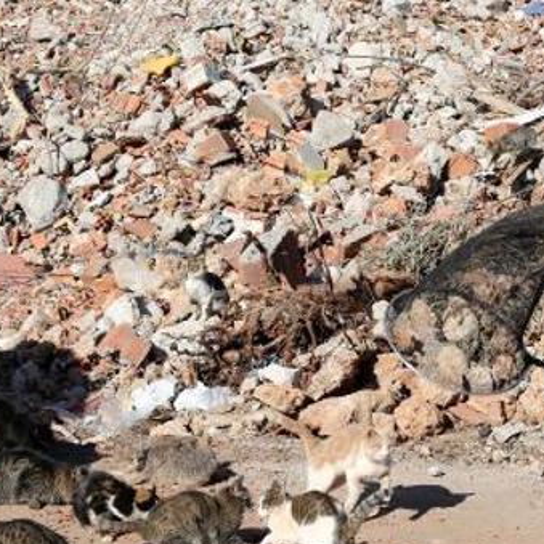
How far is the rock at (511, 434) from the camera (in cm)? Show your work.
Edge pixels: (491, 439), (525, 424)
Actual span ≈ 23.3 cm
Apparent span = sqrt((525 - 491)^2 + (439 - 424)^2) = 37 px
Focal length ≈ 1350 px
Distance from the camera = focal length * actual span / apparent span = 1350 * 23.3 / 37 = 850.1 cm
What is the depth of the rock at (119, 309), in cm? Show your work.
Edge pixels: (102, 313), (140, 313)
Actual span ≈ 28.9 cm
Apparent span = 140 - 102 = 38 px
Distance from the camera = focal length * actual span / apparent span = 1350 * 28.9 / 38 = 1026.7 cm
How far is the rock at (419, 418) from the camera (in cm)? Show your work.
Edge pixels: (393, 418), (445, 418)
Actual span ≈ 32.9 cm
Apparent span = 445 - 393 = 52 px
Distance from the camera = focal length * actual span / apparent span = 1350 * 32.9 / 52 = 854.1 cm
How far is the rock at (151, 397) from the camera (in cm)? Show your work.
Edge pixels: (129, 407), (178, 386)
Actual span ≈ 36.5 cm
Apparent span = sqrt((178 - 129)^2 + (407 - 386)^2) = 53 px
Distance from the camera = focal length * actual span / apparent span = 1350 * 36.5 / 53 = 929.7 cm
